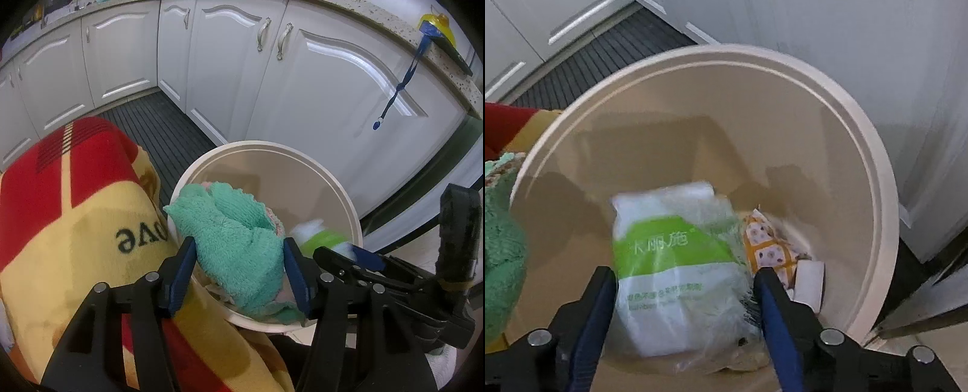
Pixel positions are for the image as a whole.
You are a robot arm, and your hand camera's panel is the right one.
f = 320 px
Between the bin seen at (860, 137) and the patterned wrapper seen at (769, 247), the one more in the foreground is the bin.
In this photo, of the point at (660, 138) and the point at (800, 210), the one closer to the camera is the point at (660, 138).
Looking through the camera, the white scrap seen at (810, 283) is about 34.0 centimeters away.
